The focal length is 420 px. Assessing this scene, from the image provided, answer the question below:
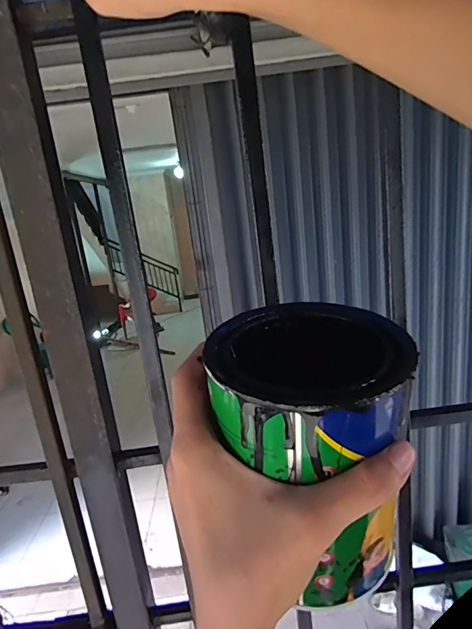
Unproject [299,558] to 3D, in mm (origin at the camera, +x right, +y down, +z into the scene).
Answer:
(25, 96, 163)

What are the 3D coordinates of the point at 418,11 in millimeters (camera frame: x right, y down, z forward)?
(81, -135, 184)

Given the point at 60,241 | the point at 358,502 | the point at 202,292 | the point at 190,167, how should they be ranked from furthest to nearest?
the point at 202,292
the point at 190,167
the point at 60,241
the point at 358,502

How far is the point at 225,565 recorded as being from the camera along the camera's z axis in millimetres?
170

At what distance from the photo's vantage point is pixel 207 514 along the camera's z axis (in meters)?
0.180

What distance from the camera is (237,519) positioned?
17.7 cm

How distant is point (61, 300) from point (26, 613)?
2516mm

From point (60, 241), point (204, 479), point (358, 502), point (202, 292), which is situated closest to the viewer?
point (358, 502)

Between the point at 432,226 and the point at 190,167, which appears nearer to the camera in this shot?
the point at 432,226

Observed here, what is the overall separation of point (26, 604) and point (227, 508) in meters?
2.651

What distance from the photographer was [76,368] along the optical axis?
37.0 centimetres

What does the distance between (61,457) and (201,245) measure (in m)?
1.510

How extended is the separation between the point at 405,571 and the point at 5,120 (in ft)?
1.899

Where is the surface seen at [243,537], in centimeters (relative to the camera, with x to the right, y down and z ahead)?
(0.3, 9.2, 17.2)

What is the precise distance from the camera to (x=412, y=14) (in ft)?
0.607

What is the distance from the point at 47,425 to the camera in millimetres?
386

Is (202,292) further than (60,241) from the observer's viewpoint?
Yes

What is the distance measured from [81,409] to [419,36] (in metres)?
0.363

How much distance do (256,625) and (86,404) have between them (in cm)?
26.6

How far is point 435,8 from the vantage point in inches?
7.18

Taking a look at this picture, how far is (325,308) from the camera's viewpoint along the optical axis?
0.789 feet

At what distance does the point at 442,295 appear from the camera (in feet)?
1.845
